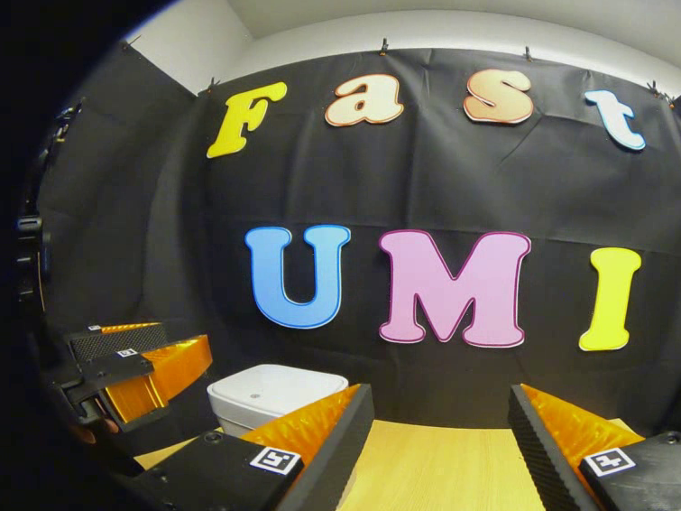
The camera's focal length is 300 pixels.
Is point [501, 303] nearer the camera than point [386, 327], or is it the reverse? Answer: point [501, 303]
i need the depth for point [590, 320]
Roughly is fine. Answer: about 44 centimetres
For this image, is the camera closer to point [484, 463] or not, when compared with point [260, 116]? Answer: yes
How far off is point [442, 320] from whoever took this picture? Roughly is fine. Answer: about 56 centimetres
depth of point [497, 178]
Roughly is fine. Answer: about 56 centimetres
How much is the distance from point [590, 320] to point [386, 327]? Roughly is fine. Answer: about 47 centimetres
